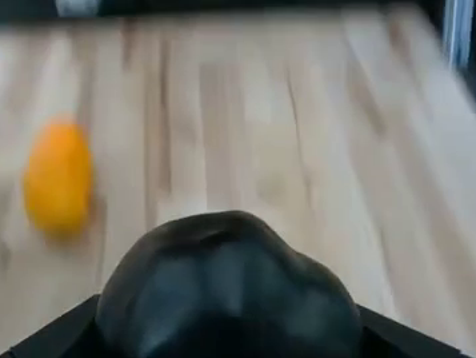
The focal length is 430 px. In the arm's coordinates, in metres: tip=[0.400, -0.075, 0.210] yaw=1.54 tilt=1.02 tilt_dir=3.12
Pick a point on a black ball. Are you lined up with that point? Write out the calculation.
Black ball: at (227, 339)
Where the gripper would land if it went straight down: (222, 316)
Gap right in the picture ≈ -0.001 m
Gap up in the picture ≈ -0.021 m
Picture right, in the arm's axes = (cos(yaw), sin(yaw)) = (cos(1.54), sin(1.54)) = (0.031, 1.000)
Picture up, in the arm's axes = (-sin(yaw), cos(yaw)) = (-1.000, 0.031)
Move = gap right × picture right + gap up × picture up = -0.001 × (0.031, 1.000) + (-0.021) × (-1.000, 0.031) = (0.021, -0.002) m
Target = tip + move = (0.400, -0.075) + (0.021, -0.002) = (0.421, -0.077) m
Length of the move = √(0.021² + (-0.002)²) = 0.021 m
Lined up (within 0.02 m)? 0.021 ≥ 0.02, so no
